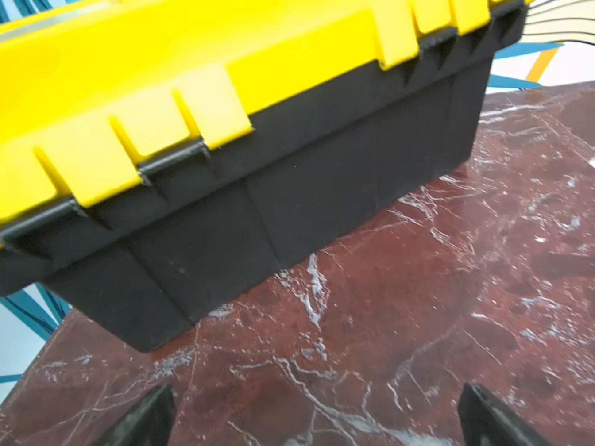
[request] I need to know: is the spot at pixel column 134, row 229 nearer the camera than the spot at pixel column 500, row 224 is?
A. Yes
B. No
[reply] A. Yes
[request] I need to know: is the spot at pixel column 428, row 204 nearer the camera than the spot at pixel column 99, row 163 is?
A. No
B. Yes
[reply] A. No
[request] Camera-to-spot at pixel column 23, row 266 range?
A. 137mm
B. 18mm
C. 69mm
D. 35mm
[reply] A. 137mm
